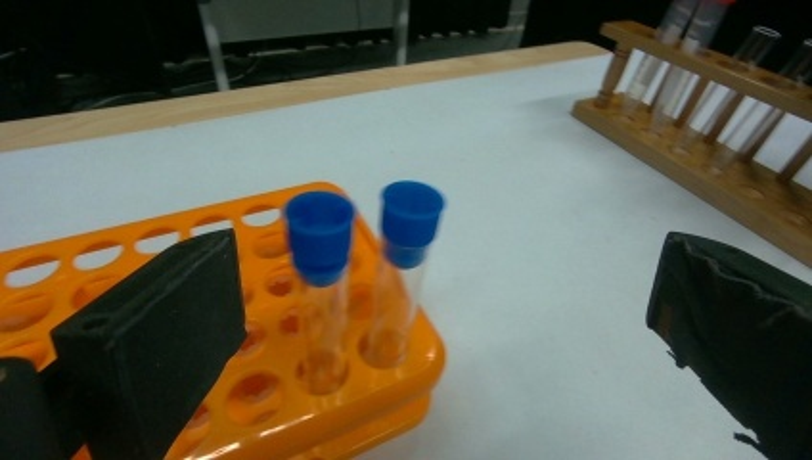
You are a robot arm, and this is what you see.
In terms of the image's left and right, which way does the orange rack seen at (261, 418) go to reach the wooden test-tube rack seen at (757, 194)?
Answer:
right
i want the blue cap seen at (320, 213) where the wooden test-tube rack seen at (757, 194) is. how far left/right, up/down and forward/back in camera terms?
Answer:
right: 27.7 cm, up: 2.3 cm, forward: 20.4 cm
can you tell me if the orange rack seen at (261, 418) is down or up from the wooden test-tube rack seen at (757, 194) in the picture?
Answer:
down
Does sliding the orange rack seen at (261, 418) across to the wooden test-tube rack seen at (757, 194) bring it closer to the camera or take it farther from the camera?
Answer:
farther
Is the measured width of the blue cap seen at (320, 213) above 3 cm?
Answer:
no
